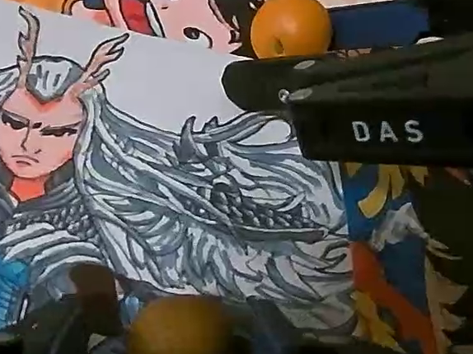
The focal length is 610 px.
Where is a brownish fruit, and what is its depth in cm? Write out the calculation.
Pixel: (179, 345)
Opposite edges: (126, 348), (231, 348)
Size in pixels = 231 - 126 = 105 px
Actual size ~ 2.7 cm
Depth = focal length * actual size / size in pixels = 610 * 2.7 / 105 = 15.7 cm
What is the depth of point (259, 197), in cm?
21.0
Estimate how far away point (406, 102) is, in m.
0.145
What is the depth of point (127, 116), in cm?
22.1
